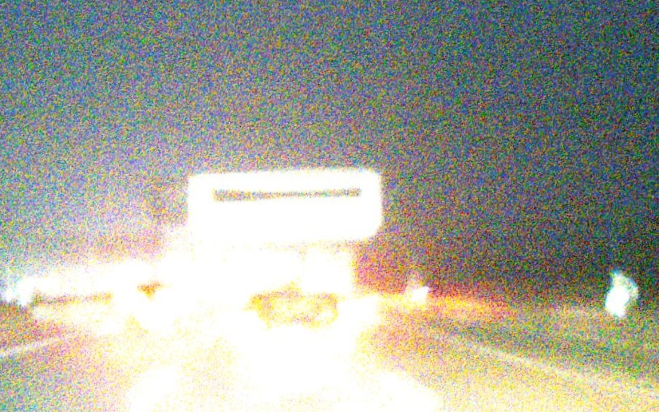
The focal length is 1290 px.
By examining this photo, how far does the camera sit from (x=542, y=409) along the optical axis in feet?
54.2

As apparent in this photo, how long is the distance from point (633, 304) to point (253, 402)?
92.9 ft

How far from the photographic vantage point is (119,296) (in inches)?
1282

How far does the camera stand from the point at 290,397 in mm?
14769

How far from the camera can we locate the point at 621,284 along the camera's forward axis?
3549 cm

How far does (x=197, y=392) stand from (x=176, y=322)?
706 inches

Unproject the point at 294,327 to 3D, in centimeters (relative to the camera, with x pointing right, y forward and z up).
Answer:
(-41, 1499, -136)

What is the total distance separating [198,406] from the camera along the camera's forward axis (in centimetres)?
1460

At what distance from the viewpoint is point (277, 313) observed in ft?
49.3

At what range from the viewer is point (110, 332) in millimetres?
32415

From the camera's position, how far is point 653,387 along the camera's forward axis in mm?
20602

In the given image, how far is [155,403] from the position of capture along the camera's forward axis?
1716 centimetres

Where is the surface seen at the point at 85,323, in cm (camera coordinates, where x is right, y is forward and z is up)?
(-619, 3233, -284)

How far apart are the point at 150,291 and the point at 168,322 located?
2.91 ft

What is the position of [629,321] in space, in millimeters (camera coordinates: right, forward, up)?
(8209, 35624, -3022)
